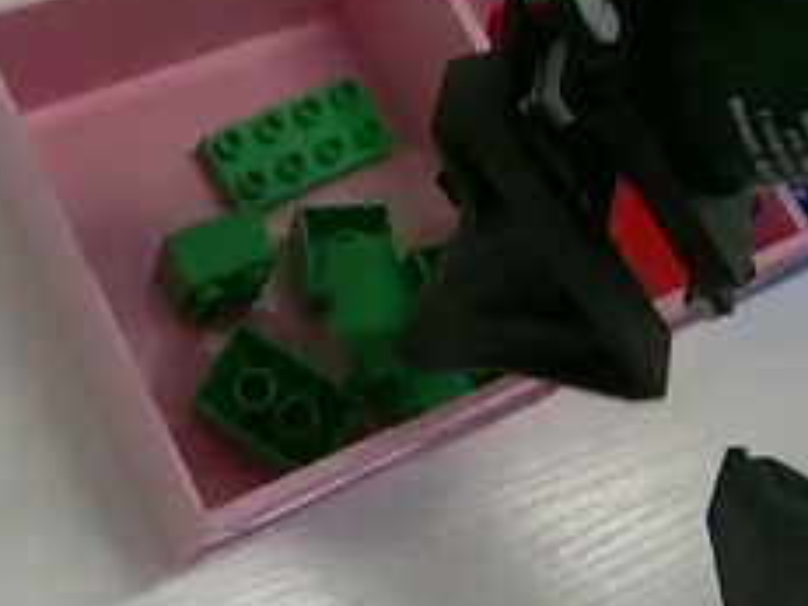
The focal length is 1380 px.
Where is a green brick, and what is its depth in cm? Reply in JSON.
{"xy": [313, 138], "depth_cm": 48.0}
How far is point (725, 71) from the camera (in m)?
0.284
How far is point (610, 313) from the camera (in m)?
0.308
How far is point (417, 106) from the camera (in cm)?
48.9
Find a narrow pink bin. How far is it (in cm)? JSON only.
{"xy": [103, 82], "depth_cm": 47.1}
